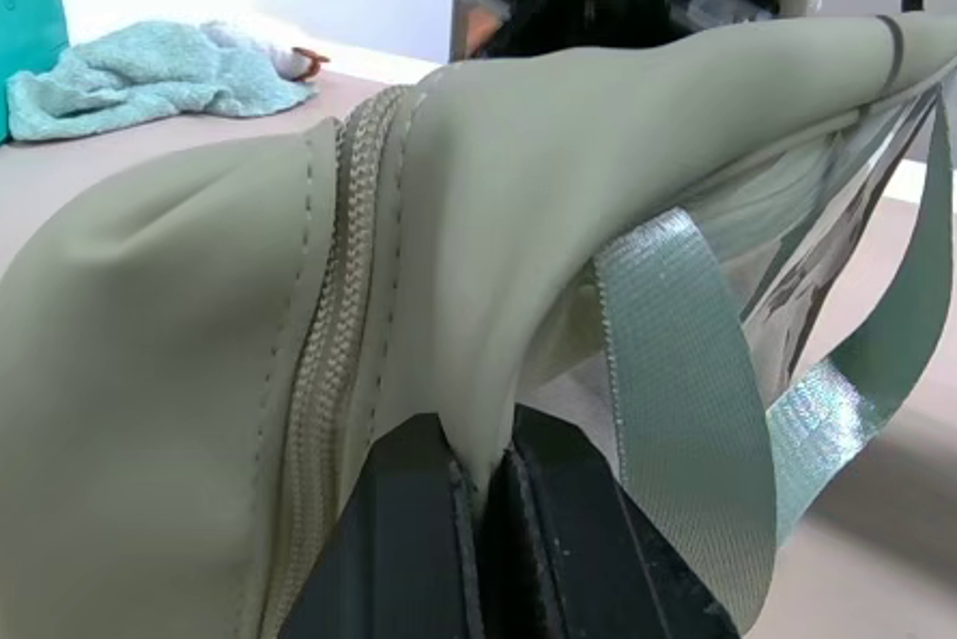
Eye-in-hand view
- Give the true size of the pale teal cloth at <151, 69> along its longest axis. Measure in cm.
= 18.9
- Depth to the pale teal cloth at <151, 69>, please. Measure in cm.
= 58.3
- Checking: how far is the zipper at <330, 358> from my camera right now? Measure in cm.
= 10.6
